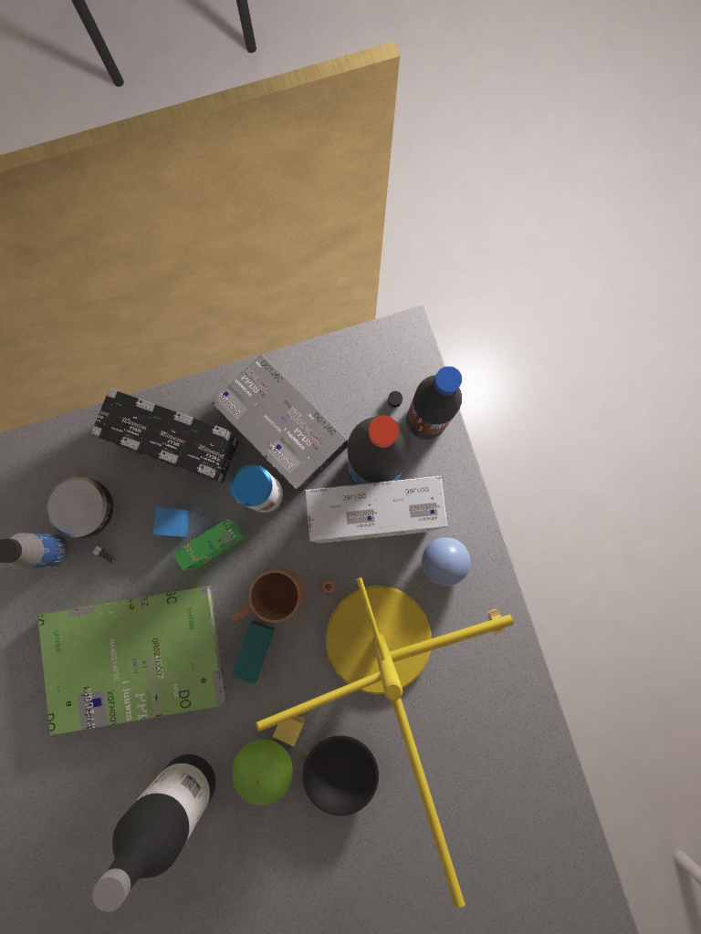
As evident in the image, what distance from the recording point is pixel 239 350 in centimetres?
157.1

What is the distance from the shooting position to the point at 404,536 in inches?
37.76

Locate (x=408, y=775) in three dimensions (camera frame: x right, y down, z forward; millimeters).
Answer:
(80, 425, 918)

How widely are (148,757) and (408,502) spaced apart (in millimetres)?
525

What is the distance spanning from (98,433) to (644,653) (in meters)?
1.403

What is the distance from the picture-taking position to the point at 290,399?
3.024 feet

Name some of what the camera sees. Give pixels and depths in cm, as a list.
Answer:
- box (208, 544): 88.6 cm

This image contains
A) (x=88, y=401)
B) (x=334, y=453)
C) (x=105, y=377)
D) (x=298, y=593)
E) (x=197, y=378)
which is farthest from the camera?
(x=88, y=401)

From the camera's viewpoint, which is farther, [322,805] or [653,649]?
[653,649]

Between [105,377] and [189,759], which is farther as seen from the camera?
[105,377]

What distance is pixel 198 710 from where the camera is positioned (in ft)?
3.051

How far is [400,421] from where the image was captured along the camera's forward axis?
980 millimetres

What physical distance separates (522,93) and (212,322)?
1.160m

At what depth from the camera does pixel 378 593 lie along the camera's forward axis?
935 millimetres

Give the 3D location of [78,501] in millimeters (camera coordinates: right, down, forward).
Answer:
(-381, 48, 933)

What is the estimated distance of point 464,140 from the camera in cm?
182.4

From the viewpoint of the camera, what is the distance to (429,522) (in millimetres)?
759

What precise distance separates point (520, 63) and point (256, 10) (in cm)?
75.7
